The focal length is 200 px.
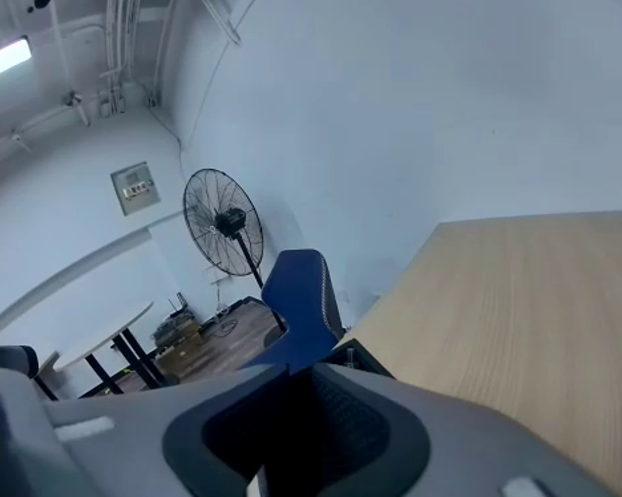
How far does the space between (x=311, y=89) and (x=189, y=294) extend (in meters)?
2.46

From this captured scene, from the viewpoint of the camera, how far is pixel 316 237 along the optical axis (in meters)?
1.15

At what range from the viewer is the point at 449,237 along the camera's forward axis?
1.651ft

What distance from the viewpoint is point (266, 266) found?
5.739ft

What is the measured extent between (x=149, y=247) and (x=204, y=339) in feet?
4.15

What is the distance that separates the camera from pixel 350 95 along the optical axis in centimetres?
66.1

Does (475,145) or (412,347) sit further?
(475,145)

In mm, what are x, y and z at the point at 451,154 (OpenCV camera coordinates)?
(431, -294, 531)

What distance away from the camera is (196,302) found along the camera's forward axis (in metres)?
2.27

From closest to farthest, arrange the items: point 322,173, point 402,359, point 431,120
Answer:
point 402,359 < point 431,120 < point 322,173

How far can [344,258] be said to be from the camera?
1.06 metres

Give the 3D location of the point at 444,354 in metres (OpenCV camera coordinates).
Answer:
(0.164, 0.125, 0.201)

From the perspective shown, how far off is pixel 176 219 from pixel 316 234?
1.99 metres

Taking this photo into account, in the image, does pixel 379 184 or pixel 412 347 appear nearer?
pixel 412 347

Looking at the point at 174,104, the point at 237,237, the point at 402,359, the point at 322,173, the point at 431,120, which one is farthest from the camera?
the point at 174,104

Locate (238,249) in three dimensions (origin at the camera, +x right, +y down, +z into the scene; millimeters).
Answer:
(-524, 1, 1410)

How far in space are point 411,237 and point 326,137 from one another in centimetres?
54.4

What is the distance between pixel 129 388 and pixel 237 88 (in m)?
2.95

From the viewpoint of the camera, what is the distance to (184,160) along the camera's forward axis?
7.035 ft

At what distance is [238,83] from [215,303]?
7.788ft

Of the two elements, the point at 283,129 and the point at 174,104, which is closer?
the point at 283,129

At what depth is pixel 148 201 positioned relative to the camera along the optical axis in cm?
195.4

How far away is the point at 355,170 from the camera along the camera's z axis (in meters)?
0.80
